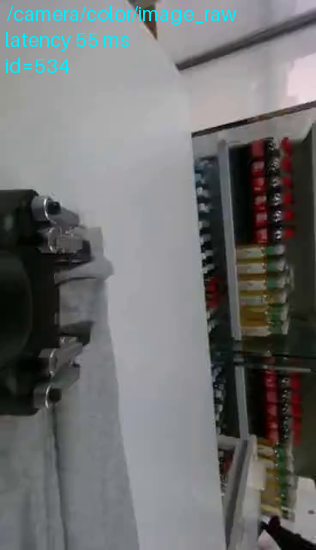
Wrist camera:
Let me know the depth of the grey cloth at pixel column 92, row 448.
251 millimetres
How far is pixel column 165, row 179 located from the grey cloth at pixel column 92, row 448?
352 millimetres
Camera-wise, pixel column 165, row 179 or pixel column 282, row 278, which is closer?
pixel column 165, row 179
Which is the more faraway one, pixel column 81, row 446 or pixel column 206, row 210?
pixel column 206, row 210
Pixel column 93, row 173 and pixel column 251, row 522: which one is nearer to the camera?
pixel column 93, row 173
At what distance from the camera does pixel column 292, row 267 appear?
1495 millimetres
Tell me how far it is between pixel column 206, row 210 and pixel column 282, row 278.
461 millimetres
